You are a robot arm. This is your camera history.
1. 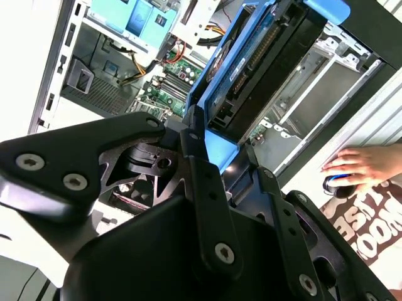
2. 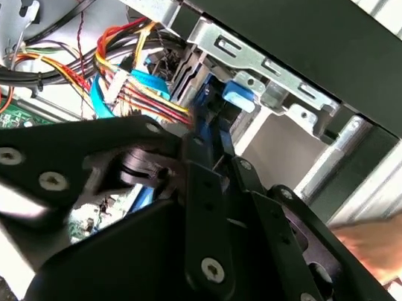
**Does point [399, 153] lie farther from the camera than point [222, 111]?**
yes

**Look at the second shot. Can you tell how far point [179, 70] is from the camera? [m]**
about 0.237 meters

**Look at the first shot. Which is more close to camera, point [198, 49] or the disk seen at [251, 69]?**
the disk seen at [251, 69]

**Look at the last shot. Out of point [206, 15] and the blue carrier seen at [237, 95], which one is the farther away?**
the blue carrier seen at [237, 95]

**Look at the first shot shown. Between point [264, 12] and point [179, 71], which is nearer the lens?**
point [264, 12]

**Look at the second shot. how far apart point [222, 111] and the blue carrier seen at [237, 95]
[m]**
about 0.016 meters

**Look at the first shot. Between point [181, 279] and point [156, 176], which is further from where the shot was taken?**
point [156, 176]

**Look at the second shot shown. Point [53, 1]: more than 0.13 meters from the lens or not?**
yes

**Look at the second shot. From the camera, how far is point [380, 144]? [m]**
about 0.155 meters

